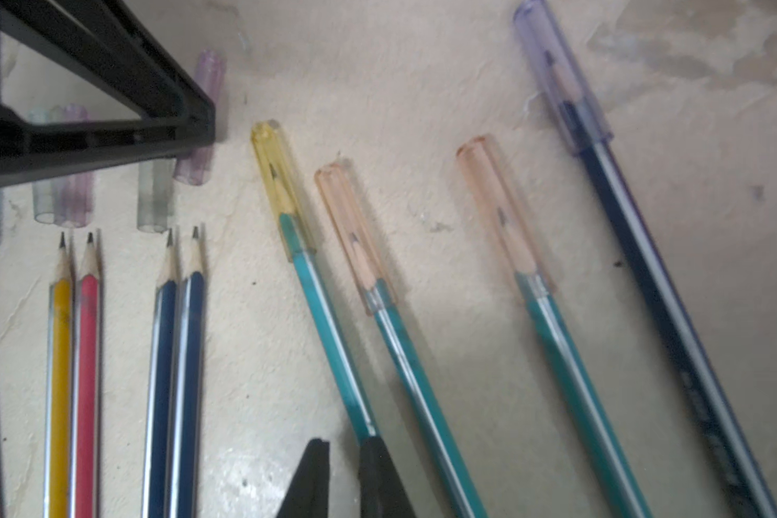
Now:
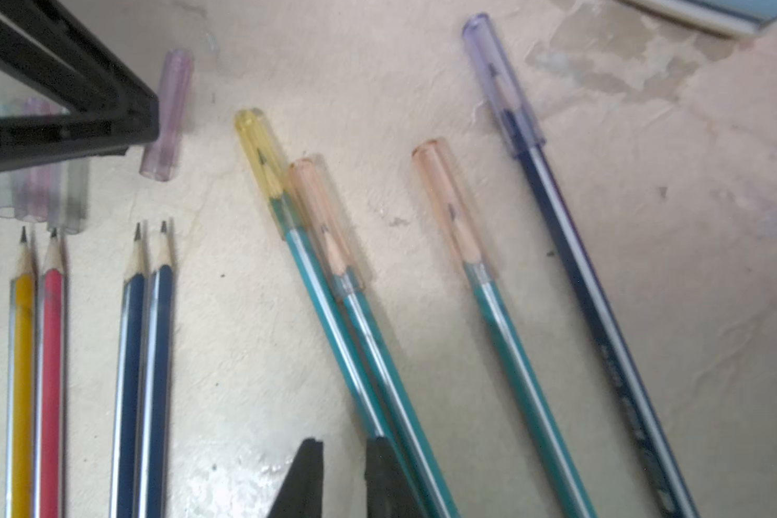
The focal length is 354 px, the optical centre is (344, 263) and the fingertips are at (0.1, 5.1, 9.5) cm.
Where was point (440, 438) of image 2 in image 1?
[487, 467]
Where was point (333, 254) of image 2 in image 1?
[363, 266]
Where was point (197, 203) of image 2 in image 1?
[228, 208]
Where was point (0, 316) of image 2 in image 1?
[41, 320]
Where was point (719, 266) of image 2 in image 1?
out of view
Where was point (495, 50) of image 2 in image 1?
[552, 35]
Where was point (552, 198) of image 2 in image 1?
[620, 200]
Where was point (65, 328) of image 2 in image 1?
[100, 334]
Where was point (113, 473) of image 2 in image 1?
[144, 483]
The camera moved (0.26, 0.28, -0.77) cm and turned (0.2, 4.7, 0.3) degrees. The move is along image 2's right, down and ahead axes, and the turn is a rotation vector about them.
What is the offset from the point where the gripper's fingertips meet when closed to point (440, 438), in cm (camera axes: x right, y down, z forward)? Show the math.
Same point in image 1: (487, 467)
Lens distortion: small
Corrected for the turn = (487, 467) rotated by (-0.2, -4.7, -0.3) degrees = (456, 462)
Disparity in y = 462 - 438 = 24 px
Pixels from centre = 462 - 263 = 199 px
Depth = (focal length * move down - pixels from centre * move ahead) / disparity = (354 * 0.28 - 199 * (-0.77)) / 24 = (99.12 - (-153.23)) / 24 = 252.35 / 24 = 10.5 cm
Right of the camera: about 2.8 cm
Down from the camera: about 4.8 cm
From the fingertips = (right, down, depth) - fingertips = (2.8, 4.8, 10.5) - (0.1, 5.1, 9.5) = (2.7, -0.3, 1.0) cm
Between the fingers? maybe
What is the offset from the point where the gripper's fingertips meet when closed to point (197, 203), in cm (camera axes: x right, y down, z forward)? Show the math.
Same point in image 1: (228, 208)
Lens distortion: small
Corrected for the turn = (228, 208) rotated by (-0.2, -4.7, -0.3) degrees = (195, 208)
Disparity in y = 208 - 203 = 5 px, too small to triangulate
Estimated depth: about 13.4 cm
Right of the camera: about -5.6 cm
Down from the camera: about -2.1 cm
From the fingertips = (right, down, depth) - fingertips = (-5.6, -2.1, 13.4) - (0.1, 5.1, 9.5) = (-5.7, -7.2, 3.9) cm
Between the fingers? no
